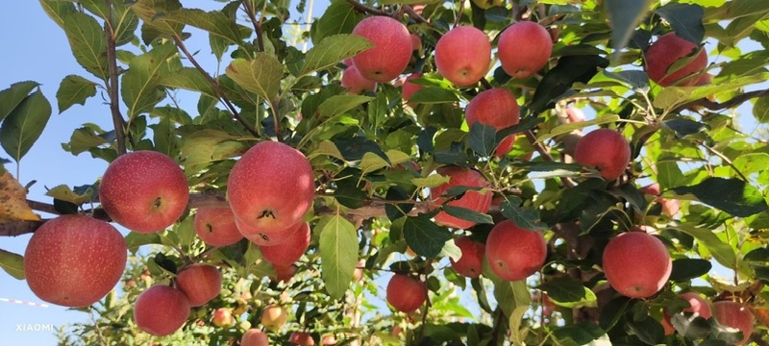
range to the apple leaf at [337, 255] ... 74.2 cm
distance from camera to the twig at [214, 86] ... 68.8 cm
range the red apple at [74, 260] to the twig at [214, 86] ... 17.7 cm
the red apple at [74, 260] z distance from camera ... 64.2 cm
